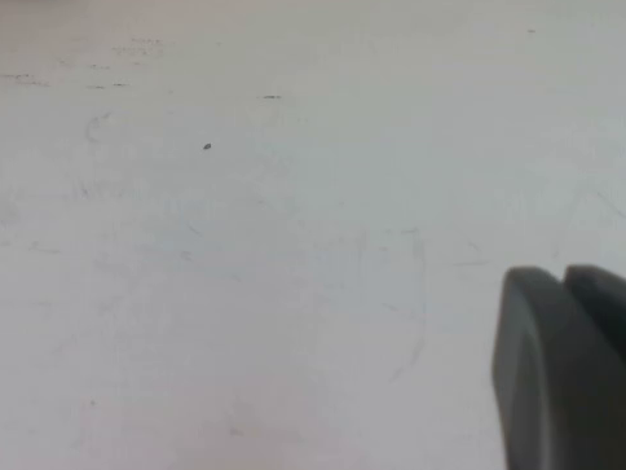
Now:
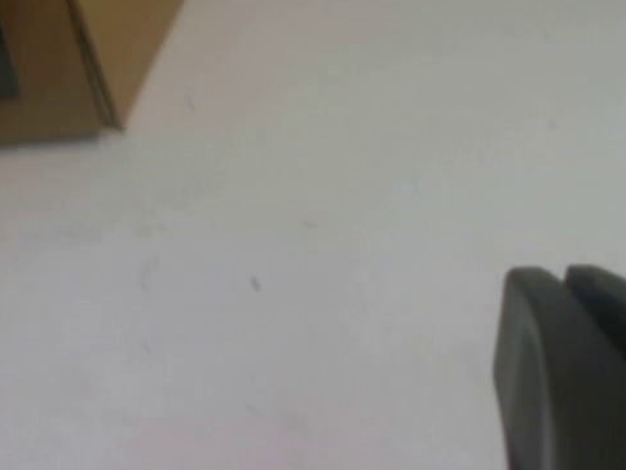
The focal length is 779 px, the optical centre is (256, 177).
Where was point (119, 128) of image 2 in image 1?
out of view
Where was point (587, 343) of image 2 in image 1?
on the gripper
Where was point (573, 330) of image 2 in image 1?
on the gripper
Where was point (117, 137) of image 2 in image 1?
out of view
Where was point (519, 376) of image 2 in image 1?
on the gripper
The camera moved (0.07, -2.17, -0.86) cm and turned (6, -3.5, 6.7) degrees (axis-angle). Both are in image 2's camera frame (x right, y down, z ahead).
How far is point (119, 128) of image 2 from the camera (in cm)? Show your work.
In image 1: out of view, so can't triangulate
Estimated depth ≈ 47.4 cm
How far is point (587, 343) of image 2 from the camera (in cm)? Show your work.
In image 1: it moves with the camera, so can't triangulate
Estimated depth ≈ 9.2 cm
